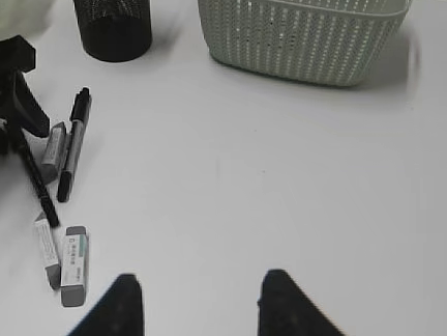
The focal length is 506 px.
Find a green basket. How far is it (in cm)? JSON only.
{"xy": [306, 24], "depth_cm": 44.3}
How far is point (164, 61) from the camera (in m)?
0.516
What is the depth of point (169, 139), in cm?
45.0
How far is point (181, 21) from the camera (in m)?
0.559
